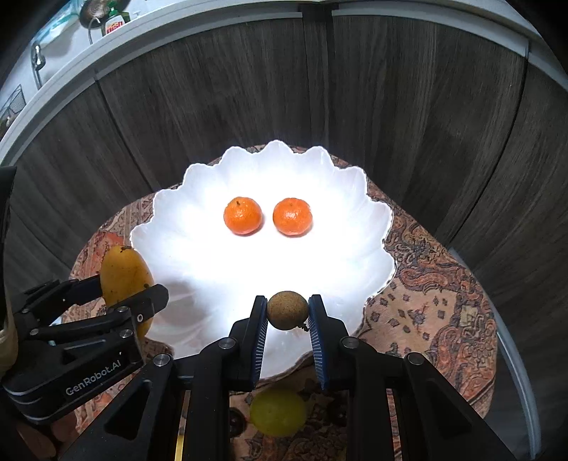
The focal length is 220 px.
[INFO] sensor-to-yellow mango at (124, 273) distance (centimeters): 13
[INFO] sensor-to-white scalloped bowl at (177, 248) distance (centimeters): 26
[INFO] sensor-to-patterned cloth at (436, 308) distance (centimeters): 19
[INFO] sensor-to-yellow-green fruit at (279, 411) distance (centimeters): 13
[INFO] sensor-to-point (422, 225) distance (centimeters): 33
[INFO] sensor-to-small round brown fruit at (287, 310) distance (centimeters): 11
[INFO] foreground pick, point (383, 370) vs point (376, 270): point (383, 370)
